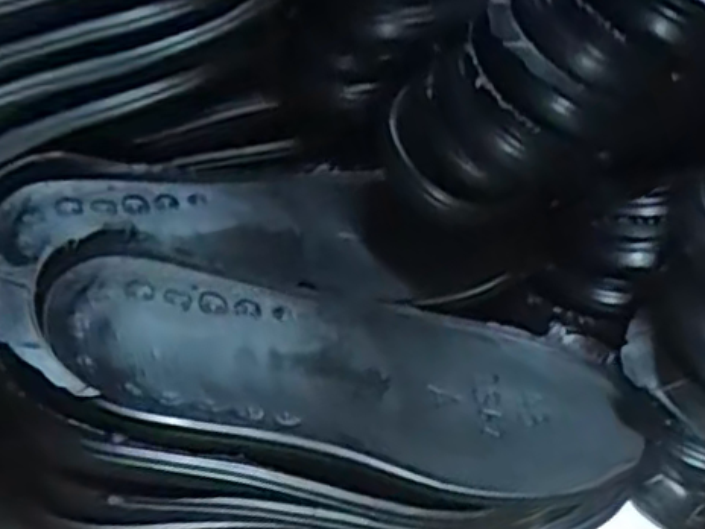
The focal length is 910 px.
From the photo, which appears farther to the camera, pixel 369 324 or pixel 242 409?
pixel 369 324

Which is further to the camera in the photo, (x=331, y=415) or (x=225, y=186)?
(x=225, y=186)

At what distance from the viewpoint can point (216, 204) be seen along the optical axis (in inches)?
19.96

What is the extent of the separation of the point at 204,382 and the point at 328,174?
0.620ft

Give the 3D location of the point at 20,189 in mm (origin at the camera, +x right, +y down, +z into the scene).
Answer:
(-166, -36, 473)

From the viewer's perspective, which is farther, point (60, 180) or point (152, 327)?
point (60, 180)

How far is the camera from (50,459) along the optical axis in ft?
1.18

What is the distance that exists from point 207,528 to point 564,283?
216 mm

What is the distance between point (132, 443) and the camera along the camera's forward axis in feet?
1.18

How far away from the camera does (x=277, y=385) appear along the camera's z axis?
0.41 m

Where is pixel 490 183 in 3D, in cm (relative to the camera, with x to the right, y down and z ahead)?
(7.0, -4.1, 47.3)

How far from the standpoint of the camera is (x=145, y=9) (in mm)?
505

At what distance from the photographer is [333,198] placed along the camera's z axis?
0.53 m

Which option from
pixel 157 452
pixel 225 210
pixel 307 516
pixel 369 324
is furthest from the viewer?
pixel 225 210

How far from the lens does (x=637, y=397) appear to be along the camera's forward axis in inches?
16.97

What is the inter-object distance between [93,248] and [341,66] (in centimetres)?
20.6

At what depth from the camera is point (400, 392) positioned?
42.7cm

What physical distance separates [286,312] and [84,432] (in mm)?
115

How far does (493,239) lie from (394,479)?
0.15 meters

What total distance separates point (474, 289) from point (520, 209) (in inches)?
1.88

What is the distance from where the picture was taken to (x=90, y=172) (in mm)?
488

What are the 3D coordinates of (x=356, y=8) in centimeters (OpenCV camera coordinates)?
(0.3, -13.7, 51.4)

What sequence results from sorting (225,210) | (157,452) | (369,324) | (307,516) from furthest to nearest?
(225,210), (369,324), (307,516), (157,452)
